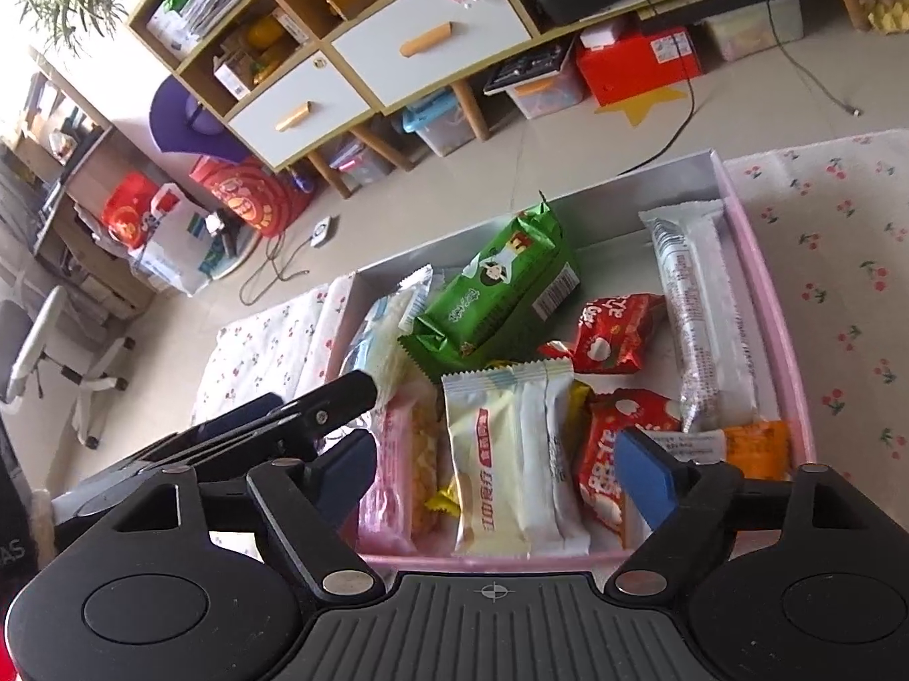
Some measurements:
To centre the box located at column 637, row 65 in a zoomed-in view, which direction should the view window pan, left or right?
right
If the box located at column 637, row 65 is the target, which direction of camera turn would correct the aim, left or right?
right
